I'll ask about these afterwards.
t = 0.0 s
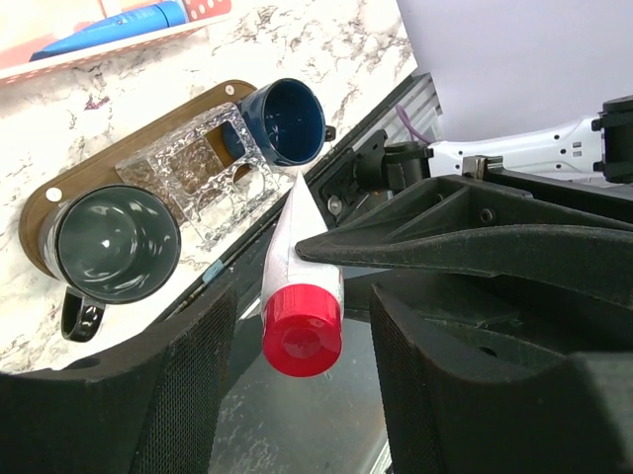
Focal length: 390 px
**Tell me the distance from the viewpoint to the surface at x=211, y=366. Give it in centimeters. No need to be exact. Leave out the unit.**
11

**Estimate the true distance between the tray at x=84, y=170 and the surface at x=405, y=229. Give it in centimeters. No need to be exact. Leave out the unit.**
31

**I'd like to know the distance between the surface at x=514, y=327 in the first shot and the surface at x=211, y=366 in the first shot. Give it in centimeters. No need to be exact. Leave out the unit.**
11

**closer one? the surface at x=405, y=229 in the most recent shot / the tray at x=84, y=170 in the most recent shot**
surface at x=405, y=229 in the most recent shot

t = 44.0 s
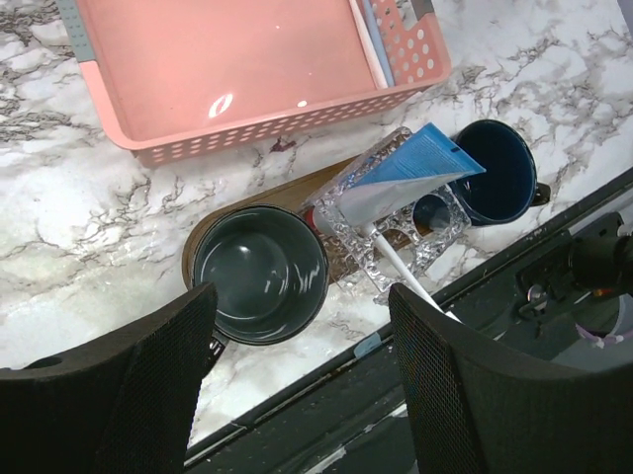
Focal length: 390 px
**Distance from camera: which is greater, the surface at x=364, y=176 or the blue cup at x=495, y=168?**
blue cup at x=495, y=168

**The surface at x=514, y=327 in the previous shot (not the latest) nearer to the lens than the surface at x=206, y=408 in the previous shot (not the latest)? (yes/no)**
No.

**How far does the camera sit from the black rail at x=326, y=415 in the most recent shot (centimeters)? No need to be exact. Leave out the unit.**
37

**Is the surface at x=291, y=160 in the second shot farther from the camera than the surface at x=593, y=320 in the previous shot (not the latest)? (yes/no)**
Yes.

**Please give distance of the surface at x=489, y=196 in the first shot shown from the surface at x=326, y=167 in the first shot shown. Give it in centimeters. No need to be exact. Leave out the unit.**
46

